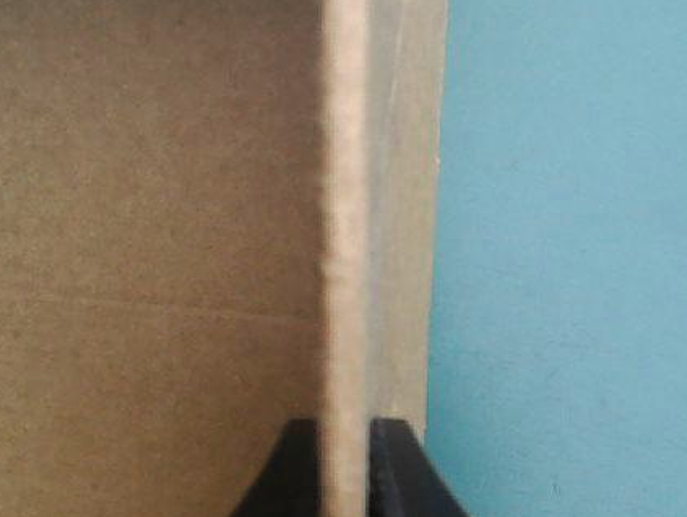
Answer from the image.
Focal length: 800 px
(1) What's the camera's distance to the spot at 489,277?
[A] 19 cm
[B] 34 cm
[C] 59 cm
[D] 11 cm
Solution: [B]
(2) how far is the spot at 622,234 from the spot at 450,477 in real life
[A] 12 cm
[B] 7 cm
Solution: [A]
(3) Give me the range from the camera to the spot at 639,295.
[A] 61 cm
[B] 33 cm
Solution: [B]
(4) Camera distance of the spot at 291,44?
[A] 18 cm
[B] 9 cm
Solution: [A]
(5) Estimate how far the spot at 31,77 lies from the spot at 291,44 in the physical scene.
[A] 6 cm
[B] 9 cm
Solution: [A]
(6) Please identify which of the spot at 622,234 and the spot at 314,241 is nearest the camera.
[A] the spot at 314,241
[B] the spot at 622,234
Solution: [A]
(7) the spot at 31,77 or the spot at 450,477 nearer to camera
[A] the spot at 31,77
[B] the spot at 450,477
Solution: [A]
